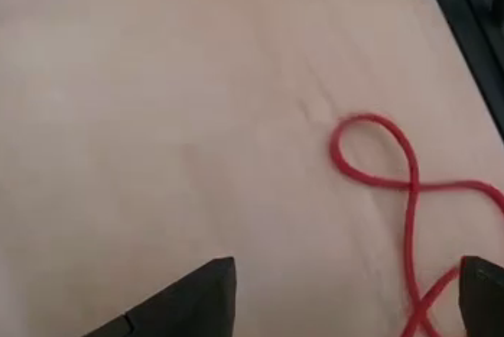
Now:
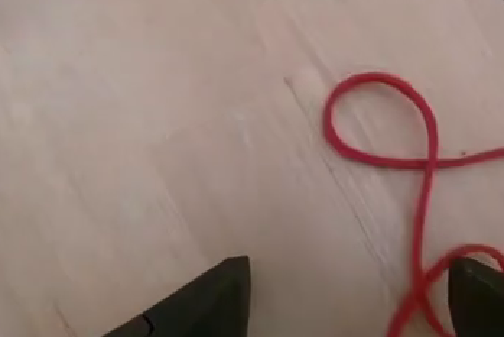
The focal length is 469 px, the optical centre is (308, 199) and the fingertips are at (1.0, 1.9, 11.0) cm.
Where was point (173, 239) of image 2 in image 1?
[196, 235]
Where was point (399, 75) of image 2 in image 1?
[390, 119]
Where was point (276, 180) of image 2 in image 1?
[289, 188]
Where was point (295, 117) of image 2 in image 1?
[306, 137]
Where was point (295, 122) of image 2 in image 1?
[306, 140]
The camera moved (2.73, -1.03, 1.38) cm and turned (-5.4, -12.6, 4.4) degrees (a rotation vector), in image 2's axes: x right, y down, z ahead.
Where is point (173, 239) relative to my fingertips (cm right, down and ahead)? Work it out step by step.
Match in image 1: (196, 235)
Lens distortion: small
Without the rotation = (196, 235) rotated by (5.4, 12.6, -4.4) degrees = (303, 195)
Disparity in x = 303 − 173 = 130 px
Pixels from centre = 303 − 308 = -5 px
Depth = (focal length × move right − pixels from centre × move ahead) / disparity = (469 × 2.73 − (-5) × 1.38) / 130 = (1280.37 − (-6.9)) / 130 = 1287.27 / 130 = 9.9 cm
Right of the camera = (x − centre x) × depth / focal length = (173 − 308) × 9.9 / 469 = -2.8 cm
Down from the camera = (y − centre y) × depth / focal length = (239 − 199) × 9.9 / 469 = 0.8 cm
From the fingertips = (right, down, depth) − fingertips = (-2.8, 0.8, 9.9) − (1.0, 1.9, 11.0) = (-3.8, -1.1, -1.1) cm
Between the fingers? maybe
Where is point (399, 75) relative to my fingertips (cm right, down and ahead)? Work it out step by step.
Match in image 1: (390, 119)
Lens distortion: small
Without the rotation = (390, 119) rotated by (5.4, 12.6, -4.4) degrees = (497, 55)
Disparity in x = 497 − 399 = 98 px
Pixels from centre = 497 − 308 = 189 px
Depth = (focal length × move right − pixels from centre × move ahead) / disparity = (469 × 2.73 − 189 × 1.38) / 98 = (1280.37 − 260.82) / 98 = 1019.55 / 98 = 10.4 cm
Right of the camera = (x − centre x) × depth / focal length = (399 − 308) × 10.4 / 469 = 2.0 cm
Down from the camera = (y − centre y) × depth / focal length = (75 − 199) × 10.4 / 469 = -2.7 cm
From the fingertips = (right, down, depth) − fingertips = (2.0, -2.7, 10.4) − (1.0, 1.9, 11.0) = (1.0, -4.6, -0.6) cm
Between the fingers? no
